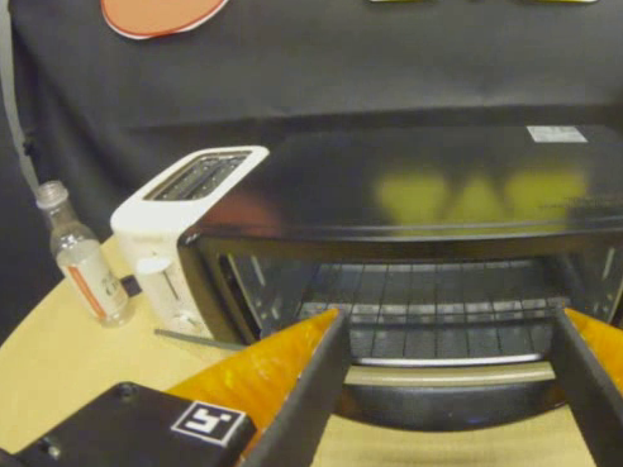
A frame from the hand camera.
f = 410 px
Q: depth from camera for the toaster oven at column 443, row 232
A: about 19.2cm
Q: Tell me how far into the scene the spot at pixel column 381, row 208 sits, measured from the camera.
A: about 22.6cm
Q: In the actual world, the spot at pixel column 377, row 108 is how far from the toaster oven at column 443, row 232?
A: about 39.3cm
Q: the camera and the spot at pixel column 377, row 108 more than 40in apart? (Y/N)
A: N
